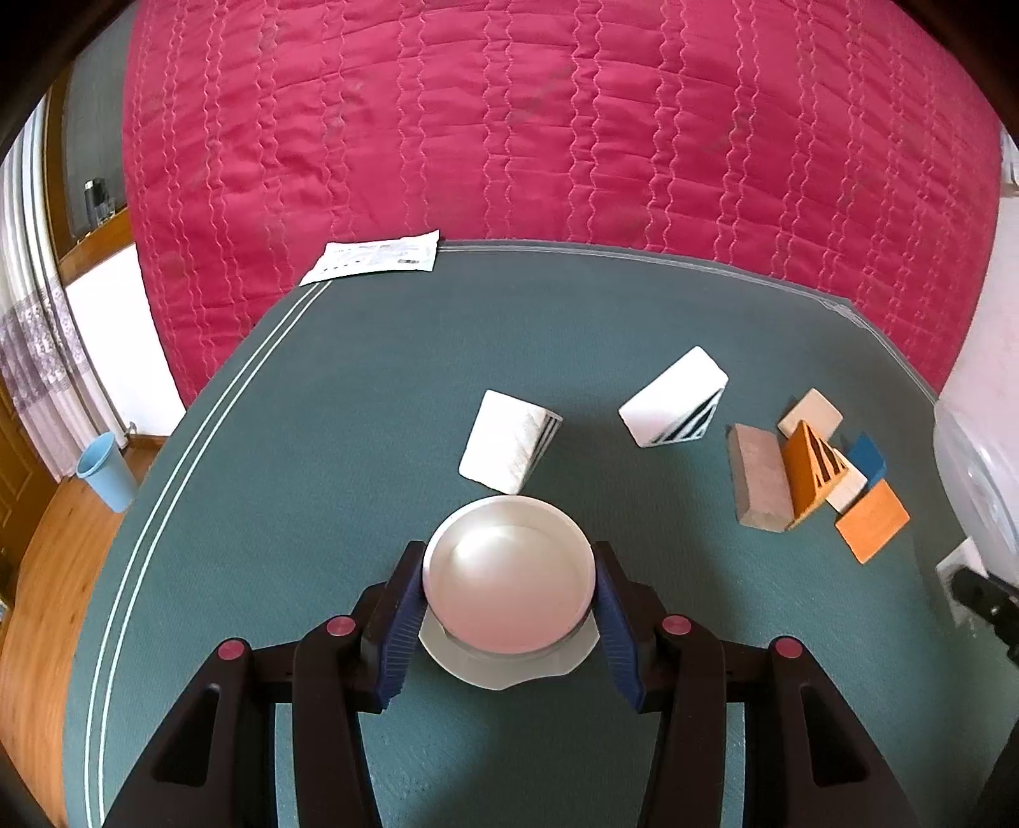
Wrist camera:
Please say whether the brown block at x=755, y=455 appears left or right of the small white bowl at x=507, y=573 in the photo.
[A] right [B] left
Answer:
[A] right
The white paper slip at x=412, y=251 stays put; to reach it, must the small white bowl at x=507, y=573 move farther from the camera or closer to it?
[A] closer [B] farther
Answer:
[B] farther
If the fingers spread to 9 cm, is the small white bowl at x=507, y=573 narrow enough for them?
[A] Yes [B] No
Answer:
[A] Yes
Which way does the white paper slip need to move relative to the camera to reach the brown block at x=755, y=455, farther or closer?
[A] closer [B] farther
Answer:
[A] closer
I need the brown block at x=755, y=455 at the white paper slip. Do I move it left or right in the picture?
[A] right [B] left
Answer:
[B] left
